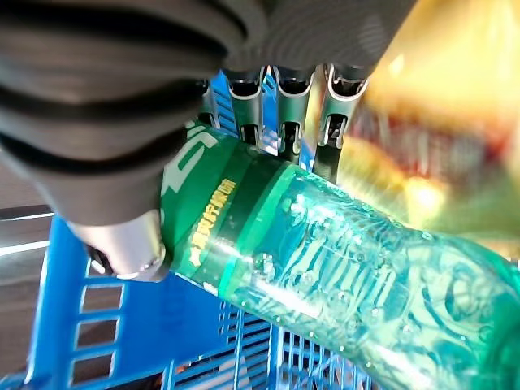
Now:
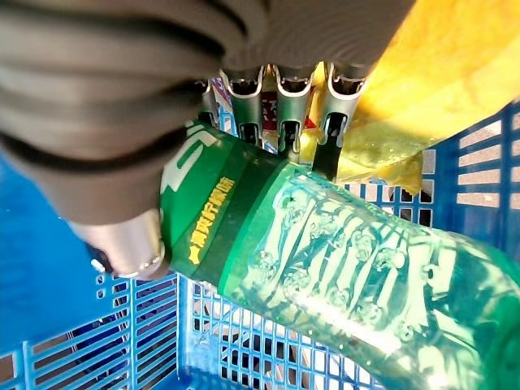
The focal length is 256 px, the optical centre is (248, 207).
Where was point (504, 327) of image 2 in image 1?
moved
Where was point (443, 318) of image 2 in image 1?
moved
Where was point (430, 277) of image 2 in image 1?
moved
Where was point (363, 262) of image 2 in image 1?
moved
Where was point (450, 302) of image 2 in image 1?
moved
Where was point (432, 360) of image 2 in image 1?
moved
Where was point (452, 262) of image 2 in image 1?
moved
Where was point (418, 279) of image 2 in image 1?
moved
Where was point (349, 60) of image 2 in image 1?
on the gripper
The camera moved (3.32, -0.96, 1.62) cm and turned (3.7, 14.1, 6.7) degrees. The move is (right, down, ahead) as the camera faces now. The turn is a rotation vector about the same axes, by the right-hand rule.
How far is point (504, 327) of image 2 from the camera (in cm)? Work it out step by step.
Same point in image 1: it moved, so can't triangulate
Depth ≈ 7.3 cm
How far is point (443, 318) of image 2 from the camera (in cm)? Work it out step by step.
Same point in image 1: it moved, so can't triangulate
Depth ≈ 7.8 cm
